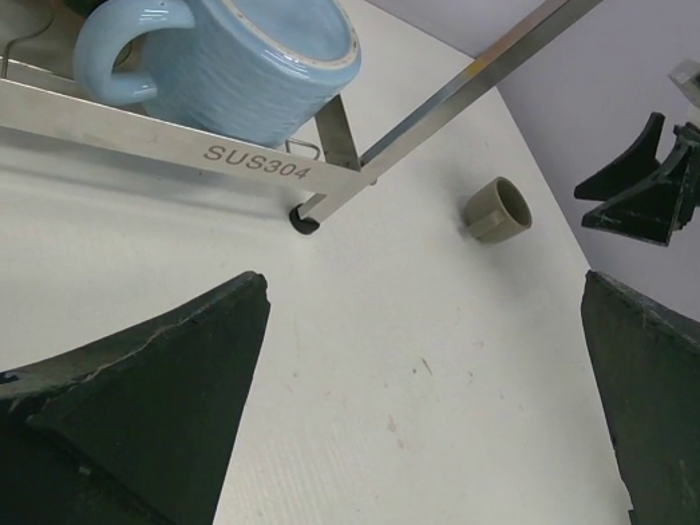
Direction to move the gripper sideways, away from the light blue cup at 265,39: right.
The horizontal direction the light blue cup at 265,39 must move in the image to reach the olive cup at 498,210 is right.
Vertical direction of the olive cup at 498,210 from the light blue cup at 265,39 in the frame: down
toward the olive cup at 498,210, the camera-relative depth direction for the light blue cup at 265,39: farther
